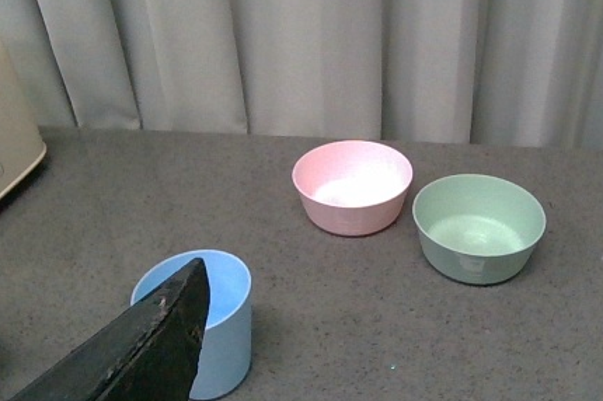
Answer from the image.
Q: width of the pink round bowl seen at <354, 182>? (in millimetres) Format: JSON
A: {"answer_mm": 114}
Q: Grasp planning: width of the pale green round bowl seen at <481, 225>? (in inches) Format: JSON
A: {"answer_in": 5}
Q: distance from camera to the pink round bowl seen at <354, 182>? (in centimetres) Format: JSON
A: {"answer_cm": 61}
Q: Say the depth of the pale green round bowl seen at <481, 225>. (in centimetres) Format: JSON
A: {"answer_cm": 55}
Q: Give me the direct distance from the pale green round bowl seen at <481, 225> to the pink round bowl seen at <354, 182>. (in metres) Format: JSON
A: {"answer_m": 0.15}
